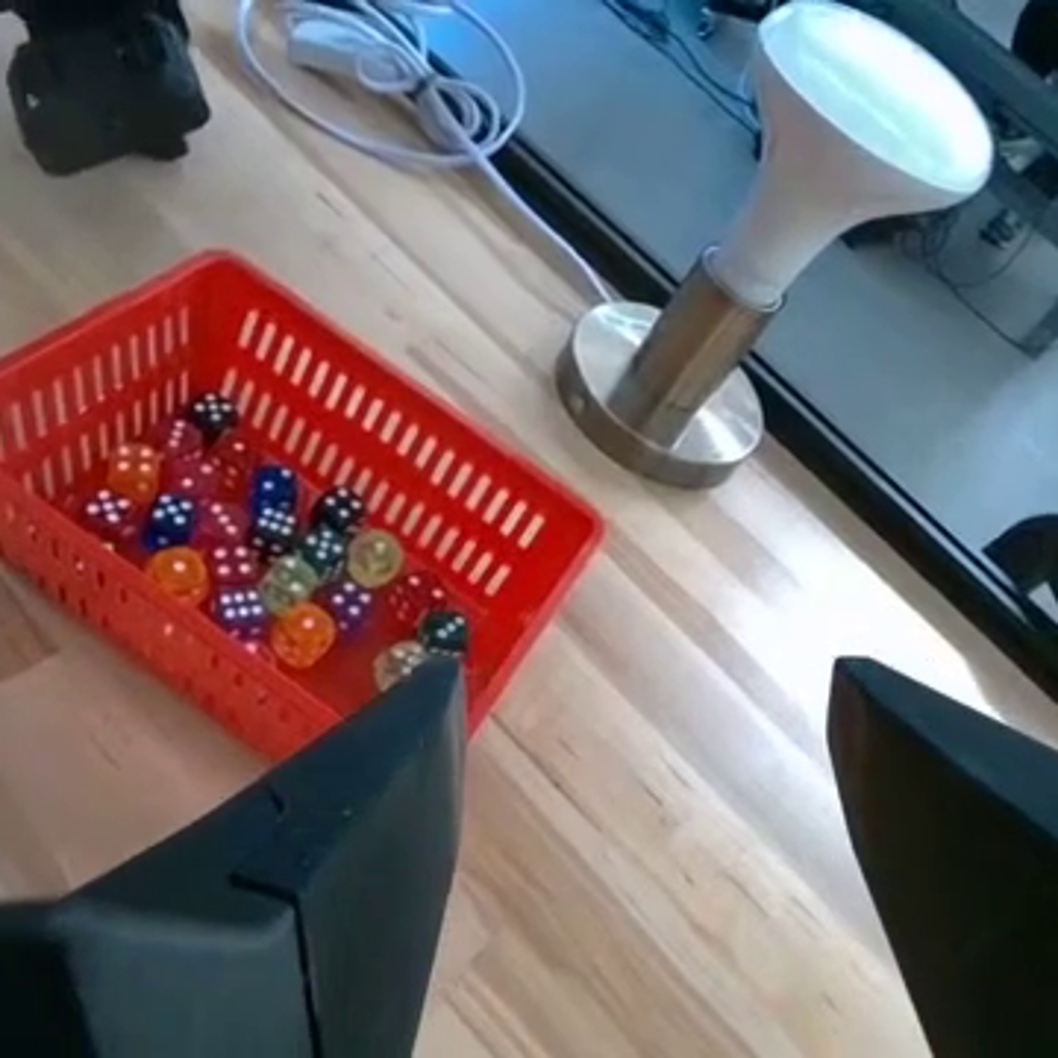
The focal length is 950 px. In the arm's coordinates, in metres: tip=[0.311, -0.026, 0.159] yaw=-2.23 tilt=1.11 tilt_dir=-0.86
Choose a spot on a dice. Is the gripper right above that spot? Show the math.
Dice: pixel (171, 518)
Where the gripper would land: (344, 1034)
Error right in the picture ≈ -0.076 m
Error up in the picture ≈ 0.127 m
Picture right, in the arm's axes = (cos(yaw), sin(yaw)) = (cos(-2.23), sin(-2.23)) = (-0.612, -0.790)
Picture up, in the arm's axes = (-sin(yaw), cos(yaw)) = (0.790, -0.612)
Move = error right × picture right + error up × picture up = -0.076 × (-0.612, -0.790) + 0.127 × (0.790, -0.612) = (0.147, -0.018) m
Target = tip + move = (0.311, -0.026) + (0.147, -0.018) = (0.458, -0.044) m
Distance to move = √(0.147² + (-0.018)²) = 0.148 m
Lined up (within 0.02 m)? 0.148 ≥ 0.02, so no
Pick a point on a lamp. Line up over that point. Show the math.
Lamp: pixel (877, 133)
Where the gripper would land: (344, 1034)
Error right in the picture ≈ 0.104 m
Error up in the picture ≈ 0.244 m
Picture right, in the arm's axes = (cos(yaw), sin(yaw)) = (cos(-2.23), sin(-2.23)) = (-0.612, -0.790)
Picture up, in the arm's axes = (-sin(yaw), cos(yaw)) = (0.790, -0.612)
Move = error right × picture right + error up × picture up = 0.104 × (-0.612, -0.790) + 0.244 × (0.790, -0.612) = (0.129, -0.231) m
Target = tip + move = (0.311, -0.026) + (0.129, -0.231) = (0.440, -0.257) m
Distance to move = √(0.129² + (-0.231)²) = 0.265 m
Lined up already (within 0.02 m)? 0.265 ≥ 0.02, so no
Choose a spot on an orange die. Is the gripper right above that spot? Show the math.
Orange die: pixel (301, 630)
Where the gripper would land: (344, 1034)
Error right in the picture ≈ -0.033 m
Error up in the picture ≈ 0.101 m
Picture right, in the arm's axes = (cos(yaw), sin(yaw)) = (cos(-2.23), sin(-2.23)) = (-0.612, -0.790)
Picture up, in the arm's axes = (-sin(yaw), cos(yaw)) = (0.790, -0.612)
Move = error right × picture right + error up × picture up = -0.033 × (-0.612, -0.790) + 0.101 × (0.790, -0.612) = (0.100, -0.036) m
Target = tip + move = (0.311, -0.026) + (0.100, -0.036) = (0.411, -0.062) m
Distance to move = √(0.100² + (-0.036)²) = 0.106 m
Lined up (within 0.02 m)? 0.106 ≥ 0.02, so no
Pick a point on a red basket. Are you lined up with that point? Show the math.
Red basket: pixel (210, 333)
Where the gripper would land: (344, 1034)
Error right in the picture ≈ -0.083 m
Error up in the picture ≈ 0.190 m
Picture right, in the arm's axes = (cos(yaw), sin(yaw)) = (cos(-2.23), sin(-2.23)) = (-0.612, -0.790)
Picture up, in the arm's axes = (-sin(yaw), cos(yaw)) = (0.790, -0.612)
Move = error right × picture right + error up × picture up = -0.083 × (-0.612, -0.790) + 0.190 × (0.790, -0.612) = (0.201, -0.051) m
Target = tip + move = (0.311, -0.026) + (0.201, -0.051) = (0.512, -0.077) m
Distance to move = √(0.201² + (-0.051)²) = 0.207 m
Lined up (within 0.02 m)? 0.207 ≥ 0.02, so no
